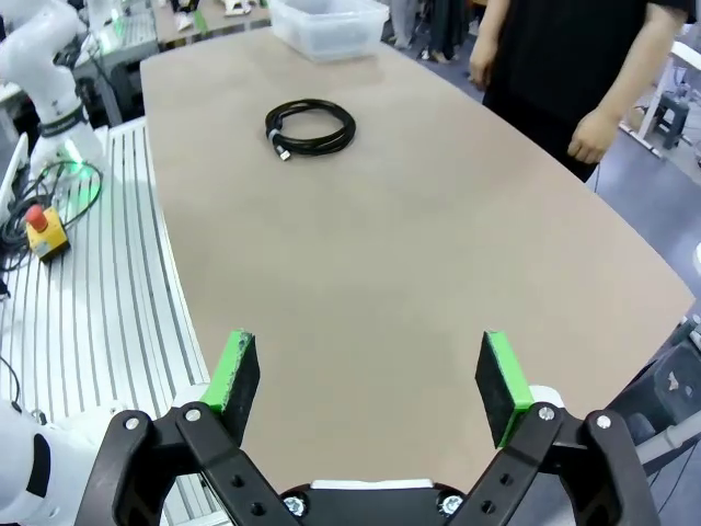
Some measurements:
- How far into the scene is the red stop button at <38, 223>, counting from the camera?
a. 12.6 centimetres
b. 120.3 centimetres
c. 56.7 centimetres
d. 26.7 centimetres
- c. 56.7 centimetres
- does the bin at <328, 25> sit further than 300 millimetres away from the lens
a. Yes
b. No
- a. Yes
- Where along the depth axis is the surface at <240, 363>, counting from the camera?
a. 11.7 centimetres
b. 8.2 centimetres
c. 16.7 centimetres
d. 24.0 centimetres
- a. 11.7 centimetres
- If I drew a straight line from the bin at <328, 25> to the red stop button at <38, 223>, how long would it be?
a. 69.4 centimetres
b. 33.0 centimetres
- a. 69.4 centimetres
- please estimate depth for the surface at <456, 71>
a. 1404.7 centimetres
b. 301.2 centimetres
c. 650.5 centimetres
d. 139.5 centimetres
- b. 301.2 centimetres
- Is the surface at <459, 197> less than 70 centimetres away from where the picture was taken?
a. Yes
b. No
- a. Yes
